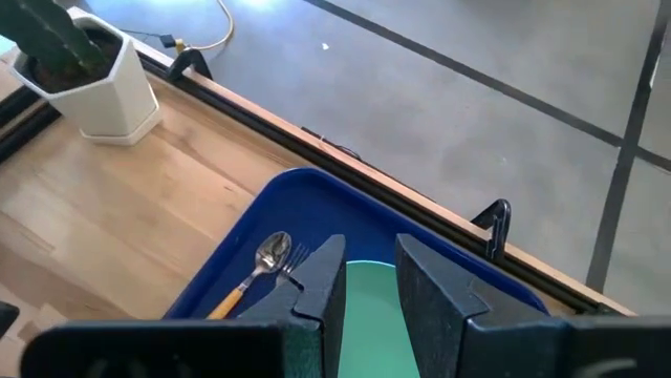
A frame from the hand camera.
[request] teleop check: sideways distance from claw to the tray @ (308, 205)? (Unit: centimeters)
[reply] 6.2 left
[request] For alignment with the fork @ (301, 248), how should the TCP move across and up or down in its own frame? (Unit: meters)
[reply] 0.069 left / 0.197 down
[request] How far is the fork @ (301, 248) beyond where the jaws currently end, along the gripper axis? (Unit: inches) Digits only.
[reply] 13.2
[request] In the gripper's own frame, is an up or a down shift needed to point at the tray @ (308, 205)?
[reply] down
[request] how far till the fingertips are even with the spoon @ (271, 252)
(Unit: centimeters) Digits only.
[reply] 31.8
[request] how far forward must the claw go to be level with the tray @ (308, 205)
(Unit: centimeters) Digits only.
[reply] 38.5
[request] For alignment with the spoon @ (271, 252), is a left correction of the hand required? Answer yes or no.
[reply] yes
